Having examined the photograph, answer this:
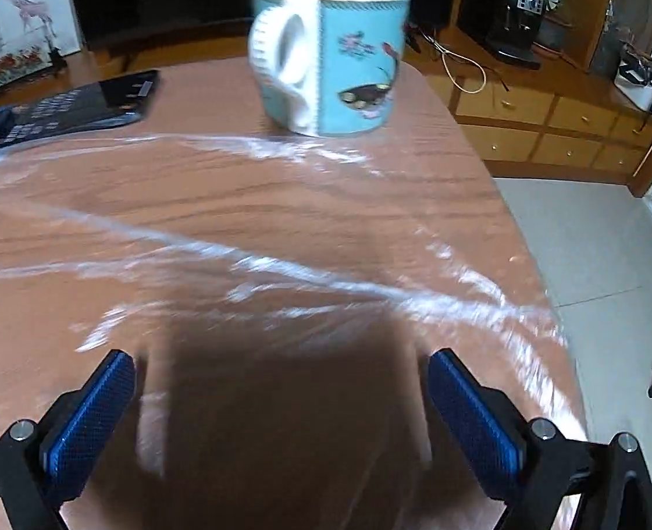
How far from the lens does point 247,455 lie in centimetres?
10.0

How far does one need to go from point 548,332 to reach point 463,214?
6.8 centimetres

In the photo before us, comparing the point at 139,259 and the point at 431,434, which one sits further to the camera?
the point at 139,259

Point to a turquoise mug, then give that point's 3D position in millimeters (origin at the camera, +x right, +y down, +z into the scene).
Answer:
(330,57), at (5, -98, 149)

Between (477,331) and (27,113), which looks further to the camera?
(27,113)

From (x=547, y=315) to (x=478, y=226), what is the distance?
5.3cm

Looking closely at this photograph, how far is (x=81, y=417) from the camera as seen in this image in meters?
0.068

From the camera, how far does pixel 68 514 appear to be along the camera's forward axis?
0.253 feet

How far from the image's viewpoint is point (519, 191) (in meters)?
1.356

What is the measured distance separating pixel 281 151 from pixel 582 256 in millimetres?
1481

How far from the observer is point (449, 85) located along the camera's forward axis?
101.2 cm

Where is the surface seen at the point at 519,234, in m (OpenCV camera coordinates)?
(0.096, -0.014, 0.158)

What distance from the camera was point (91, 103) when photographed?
7.81 inches

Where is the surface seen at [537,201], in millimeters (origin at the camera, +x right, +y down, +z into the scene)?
(921, -265, 1337)

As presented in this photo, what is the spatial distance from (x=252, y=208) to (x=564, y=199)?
1690 millimetres

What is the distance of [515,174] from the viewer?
4.585ft

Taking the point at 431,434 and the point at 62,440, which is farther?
the point at 431,434

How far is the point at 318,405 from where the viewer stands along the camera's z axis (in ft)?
0.366

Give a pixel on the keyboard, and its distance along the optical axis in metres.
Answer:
[67,110], 0.196 metres
